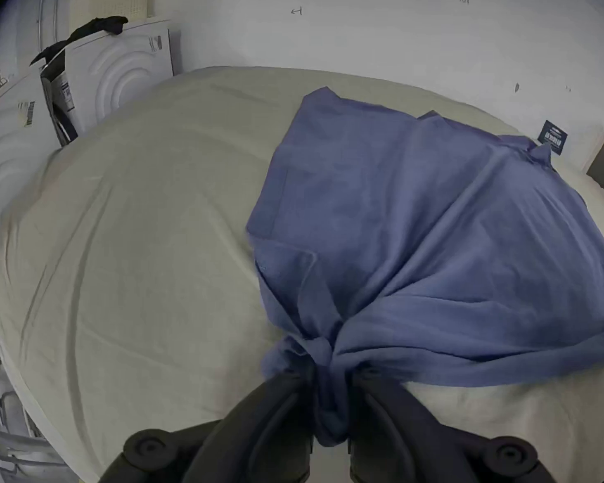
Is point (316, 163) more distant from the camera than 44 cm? no
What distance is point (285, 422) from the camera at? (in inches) Roughly 2.4 in from the viewpoint.
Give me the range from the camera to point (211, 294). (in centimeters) I'd estimate 14.5 cm.
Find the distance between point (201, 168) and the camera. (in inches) The camera is 9.4 in from point (201, 168).
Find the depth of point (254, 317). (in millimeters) About 135 mm from the camera.
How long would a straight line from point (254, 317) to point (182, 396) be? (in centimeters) It's about 6.6 cm.
